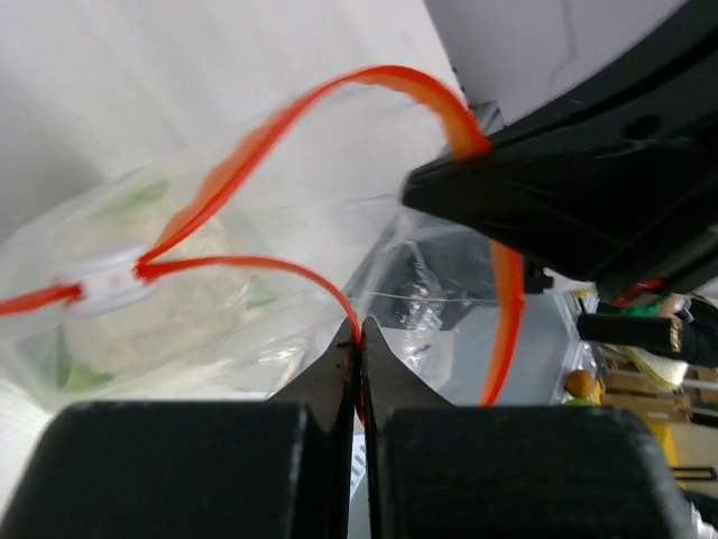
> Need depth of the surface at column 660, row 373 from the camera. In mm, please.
1549 mm
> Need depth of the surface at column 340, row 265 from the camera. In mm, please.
428 mm
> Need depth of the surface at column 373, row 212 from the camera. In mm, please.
466 mm
